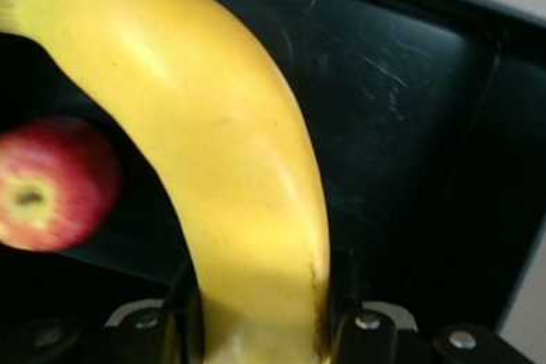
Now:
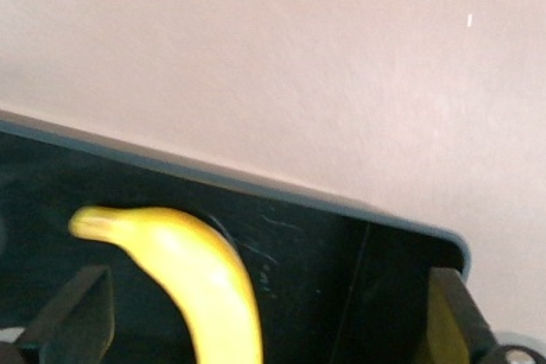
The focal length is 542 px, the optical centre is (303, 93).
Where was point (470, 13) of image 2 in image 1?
out of view
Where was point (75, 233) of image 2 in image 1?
hidden
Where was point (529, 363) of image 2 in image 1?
on the gripper
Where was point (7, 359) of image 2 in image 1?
on the gripper
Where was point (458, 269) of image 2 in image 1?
out of view
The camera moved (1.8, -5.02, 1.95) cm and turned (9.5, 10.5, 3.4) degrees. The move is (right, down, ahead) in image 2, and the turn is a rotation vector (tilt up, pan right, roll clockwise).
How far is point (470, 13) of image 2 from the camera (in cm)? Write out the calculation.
Match in image 1: out of view, so can't triangulate
Estimated depth ≈ 34.0 cm
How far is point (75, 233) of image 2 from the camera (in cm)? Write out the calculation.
Match in image 1: hidden, so can't triangulate
Estimated depth ≈ 28.9 cm
